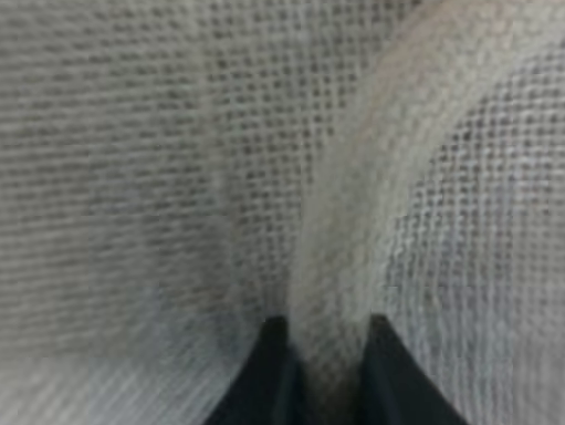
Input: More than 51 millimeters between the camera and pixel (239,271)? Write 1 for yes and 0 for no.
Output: 1
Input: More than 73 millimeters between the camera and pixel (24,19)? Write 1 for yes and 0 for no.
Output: 1
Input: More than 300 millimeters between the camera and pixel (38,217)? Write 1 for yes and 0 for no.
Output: 0
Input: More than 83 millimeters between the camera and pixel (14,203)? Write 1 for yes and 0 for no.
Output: 1
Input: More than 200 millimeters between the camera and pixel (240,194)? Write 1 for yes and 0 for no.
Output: 0
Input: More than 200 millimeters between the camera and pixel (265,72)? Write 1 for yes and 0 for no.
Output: 0
